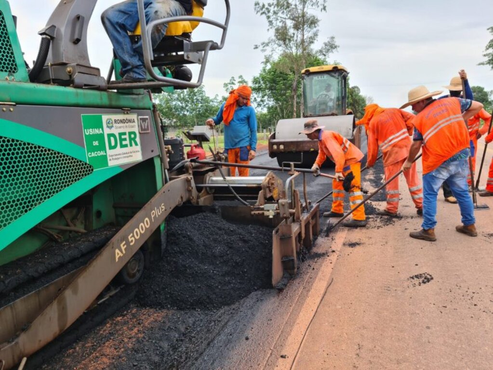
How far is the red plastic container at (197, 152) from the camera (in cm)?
394.9
